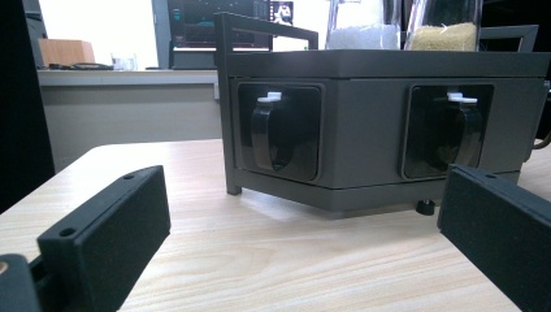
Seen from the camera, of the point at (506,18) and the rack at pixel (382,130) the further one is the point at (506,18).
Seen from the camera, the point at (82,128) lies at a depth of 150 cm.
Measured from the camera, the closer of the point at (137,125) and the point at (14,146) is the point at (14,146).
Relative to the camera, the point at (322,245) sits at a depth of 20 cm.
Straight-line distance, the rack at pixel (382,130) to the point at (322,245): 9 cm.
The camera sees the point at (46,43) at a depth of 330 cm.
